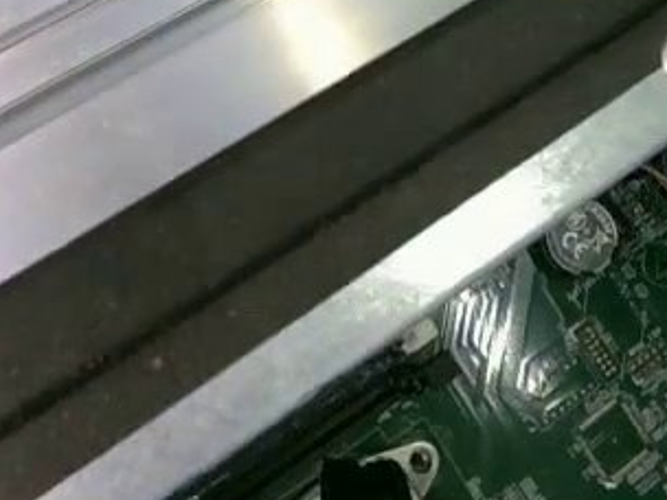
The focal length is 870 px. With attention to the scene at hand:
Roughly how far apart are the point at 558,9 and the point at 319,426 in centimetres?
15.7

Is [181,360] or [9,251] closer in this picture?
[181,360]

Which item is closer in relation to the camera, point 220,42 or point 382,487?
point 382,487

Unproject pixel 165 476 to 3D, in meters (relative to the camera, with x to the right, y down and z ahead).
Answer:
(-0.012, 0.015, 0.061)

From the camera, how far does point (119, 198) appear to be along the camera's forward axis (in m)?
0.230

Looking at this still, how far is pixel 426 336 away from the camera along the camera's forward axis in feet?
0.668

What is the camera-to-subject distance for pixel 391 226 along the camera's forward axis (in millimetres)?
66

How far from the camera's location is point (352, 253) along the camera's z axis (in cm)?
6.5

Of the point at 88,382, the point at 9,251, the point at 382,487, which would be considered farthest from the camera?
the point at 9,251

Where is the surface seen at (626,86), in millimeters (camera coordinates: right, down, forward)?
(24, -14, 71)

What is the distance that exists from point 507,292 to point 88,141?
0.385ft

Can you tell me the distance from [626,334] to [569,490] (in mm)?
43

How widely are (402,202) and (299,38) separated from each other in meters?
0.188

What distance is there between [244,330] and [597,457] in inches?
7.37

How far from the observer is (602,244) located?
0.227 meters

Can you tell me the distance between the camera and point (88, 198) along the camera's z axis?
0.750 feet

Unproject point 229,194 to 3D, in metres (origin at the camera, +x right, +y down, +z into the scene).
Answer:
(-0.007, -0.004, 0.062)

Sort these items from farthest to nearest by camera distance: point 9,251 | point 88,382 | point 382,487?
point 9,251 > point 382,487 > point 88,382

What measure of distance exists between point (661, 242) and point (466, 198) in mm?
188

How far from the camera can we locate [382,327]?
65 mm

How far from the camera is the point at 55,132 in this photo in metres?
0.228

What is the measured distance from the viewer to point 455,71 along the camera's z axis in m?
0.067

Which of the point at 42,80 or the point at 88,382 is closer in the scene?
the point at 88,382
